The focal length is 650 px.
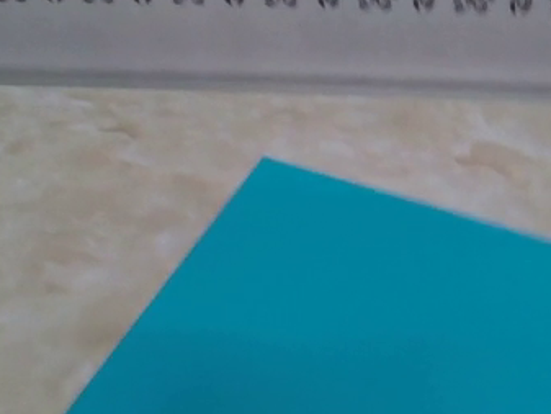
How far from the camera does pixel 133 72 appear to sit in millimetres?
460

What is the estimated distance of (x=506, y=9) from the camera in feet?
1.326

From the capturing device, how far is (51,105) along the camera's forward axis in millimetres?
426

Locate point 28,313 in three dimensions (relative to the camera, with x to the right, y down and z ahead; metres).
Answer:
(-0.116, 0.050, 0.300)

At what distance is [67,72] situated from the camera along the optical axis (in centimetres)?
46.5

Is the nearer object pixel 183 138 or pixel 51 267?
pixel 51 267

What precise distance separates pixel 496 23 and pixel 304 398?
0.273 meters

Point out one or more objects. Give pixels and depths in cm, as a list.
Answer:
- sheet [362, 373]: 26.9 cm

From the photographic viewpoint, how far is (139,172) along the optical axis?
1.225ft

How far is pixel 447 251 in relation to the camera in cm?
32.2

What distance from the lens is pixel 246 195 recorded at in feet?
1.167

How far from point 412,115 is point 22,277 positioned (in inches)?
9.65

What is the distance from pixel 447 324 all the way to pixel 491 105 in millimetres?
178

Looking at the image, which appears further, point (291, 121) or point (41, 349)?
point (291, 121)

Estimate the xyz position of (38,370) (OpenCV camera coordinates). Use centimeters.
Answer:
(-10.4, 7.1, 27.5)

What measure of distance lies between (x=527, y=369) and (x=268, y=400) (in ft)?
0.369

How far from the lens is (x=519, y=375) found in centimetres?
26.7

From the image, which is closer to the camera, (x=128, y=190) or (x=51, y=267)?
(x=51, y=267)
